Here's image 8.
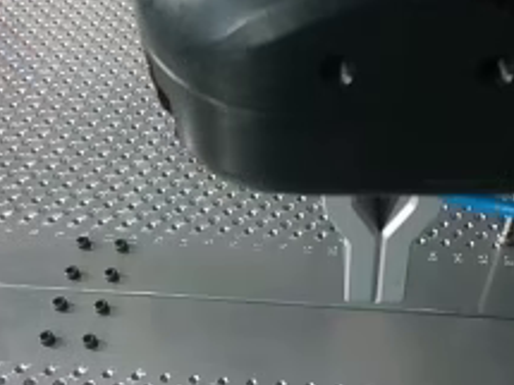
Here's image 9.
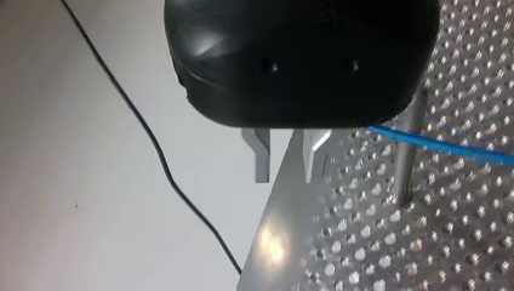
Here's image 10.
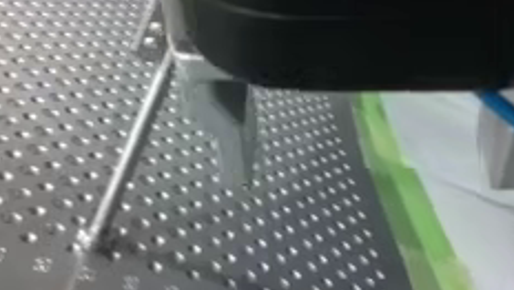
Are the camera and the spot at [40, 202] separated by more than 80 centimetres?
no
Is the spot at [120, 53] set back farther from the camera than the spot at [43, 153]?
yes
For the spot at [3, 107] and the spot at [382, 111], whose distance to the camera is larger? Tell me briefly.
That would be the spot at [382, 111].
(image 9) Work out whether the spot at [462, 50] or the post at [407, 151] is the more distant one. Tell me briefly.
The spot at [462, 50] is farther.
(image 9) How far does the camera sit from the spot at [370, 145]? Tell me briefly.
34.5 centimetres, roughly.
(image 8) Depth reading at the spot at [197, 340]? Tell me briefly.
52.0 centimetres from the camera.
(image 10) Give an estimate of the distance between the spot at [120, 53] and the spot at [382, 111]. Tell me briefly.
Best guess: 25.6 centimetres.
